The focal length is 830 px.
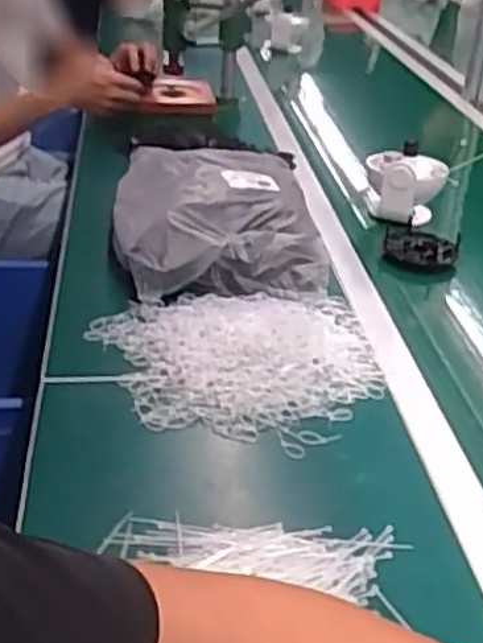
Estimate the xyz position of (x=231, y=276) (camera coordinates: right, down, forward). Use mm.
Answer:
(-12, -54, 995)

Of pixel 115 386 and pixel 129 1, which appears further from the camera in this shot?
pixel 129 1

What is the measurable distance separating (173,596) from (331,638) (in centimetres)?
7.8

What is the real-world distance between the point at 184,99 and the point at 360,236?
53.4 centimetres

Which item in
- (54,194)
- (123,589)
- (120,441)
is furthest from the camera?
(54,194)

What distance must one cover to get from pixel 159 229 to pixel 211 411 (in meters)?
0.290

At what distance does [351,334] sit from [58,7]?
1093 mm

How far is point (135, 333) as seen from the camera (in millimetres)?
903

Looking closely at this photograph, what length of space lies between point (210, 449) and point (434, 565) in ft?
0.714

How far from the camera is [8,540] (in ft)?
1.078

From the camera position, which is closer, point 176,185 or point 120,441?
point 120,441

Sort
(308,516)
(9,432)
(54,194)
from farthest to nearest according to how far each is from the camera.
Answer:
(54,194) > (9,432) > (308,516)

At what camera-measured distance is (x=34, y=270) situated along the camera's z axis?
1397 millimetres

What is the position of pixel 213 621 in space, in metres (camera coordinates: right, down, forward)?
(-0.013, 0.140, 0.384)

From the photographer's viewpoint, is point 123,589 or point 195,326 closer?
point 123,589

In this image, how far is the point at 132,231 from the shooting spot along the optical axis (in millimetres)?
1015

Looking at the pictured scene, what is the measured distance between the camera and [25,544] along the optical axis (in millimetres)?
334

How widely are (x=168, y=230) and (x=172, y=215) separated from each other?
2.0cm

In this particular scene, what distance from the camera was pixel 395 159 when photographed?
4.062 ft

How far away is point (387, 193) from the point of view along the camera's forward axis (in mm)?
1209

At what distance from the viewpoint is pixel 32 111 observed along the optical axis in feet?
4.474

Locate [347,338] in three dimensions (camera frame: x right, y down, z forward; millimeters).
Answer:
(117, 19, 915)

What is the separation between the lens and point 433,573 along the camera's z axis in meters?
0.649
